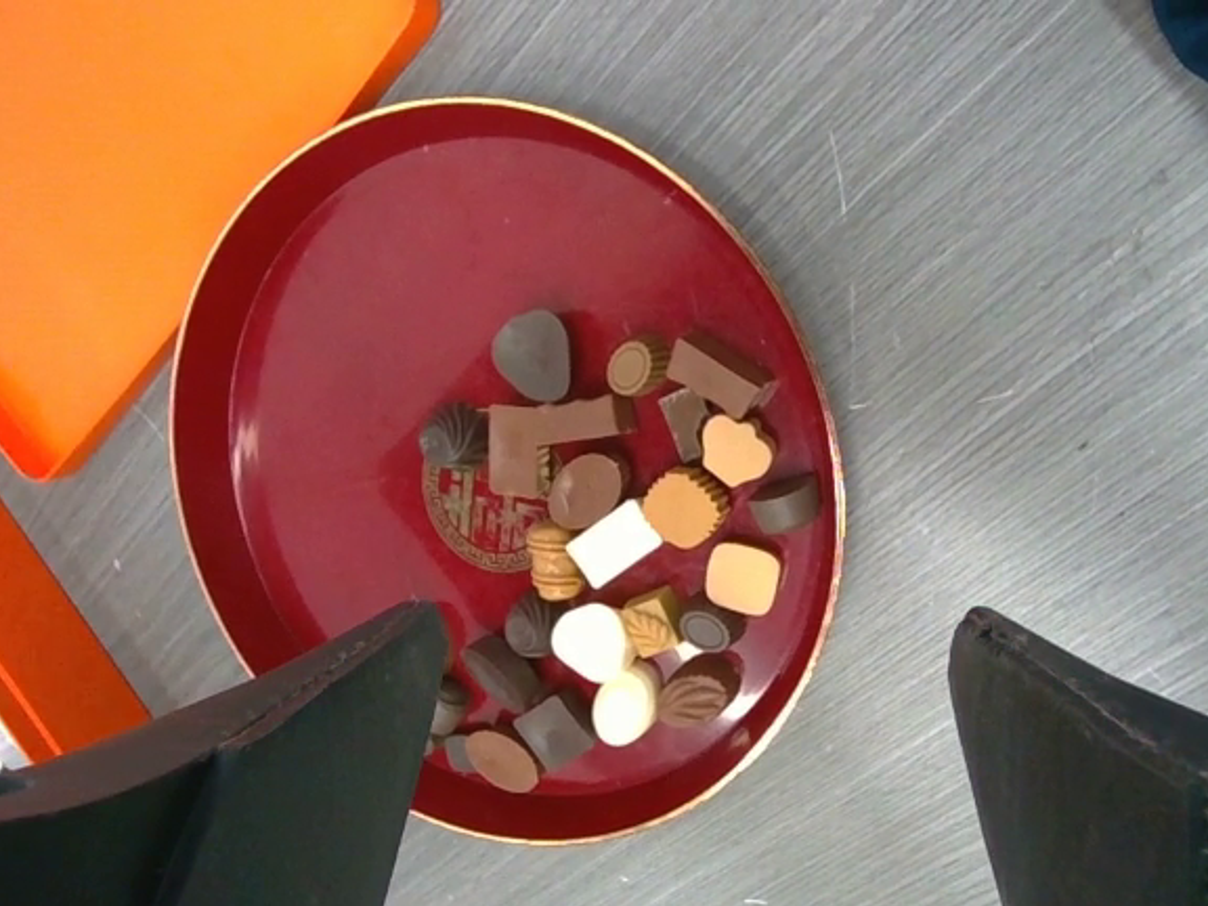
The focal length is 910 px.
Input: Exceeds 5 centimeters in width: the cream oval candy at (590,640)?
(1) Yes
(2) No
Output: 2
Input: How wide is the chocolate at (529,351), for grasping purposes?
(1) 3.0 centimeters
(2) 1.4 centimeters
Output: 1
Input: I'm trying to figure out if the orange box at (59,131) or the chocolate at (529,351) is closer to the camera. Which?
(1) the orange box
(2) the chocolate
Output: 2
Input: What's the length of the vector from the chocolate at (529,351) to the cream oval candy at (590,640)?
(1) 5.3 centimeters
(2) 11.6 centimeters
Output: 2
